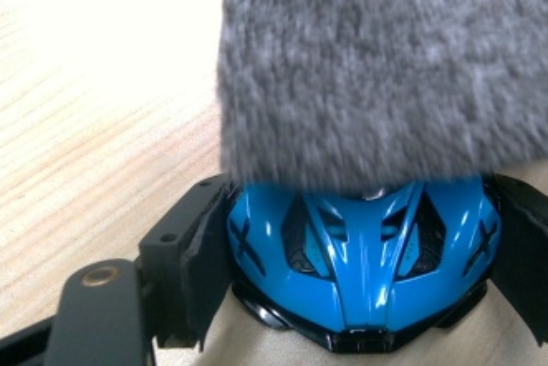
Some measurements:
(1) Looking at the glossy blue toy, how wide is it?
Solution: Approx. 3.2 centimetres
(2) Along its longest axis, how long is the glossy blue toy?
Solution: Approx. 5.5 centimetres
